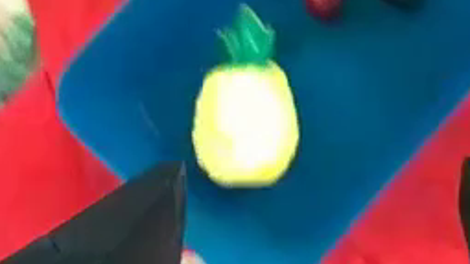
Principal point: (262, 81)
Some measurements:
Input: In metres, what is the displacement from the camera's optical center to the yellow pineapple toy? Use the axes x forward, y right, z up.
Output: [0.247, -0.011, -0.016]
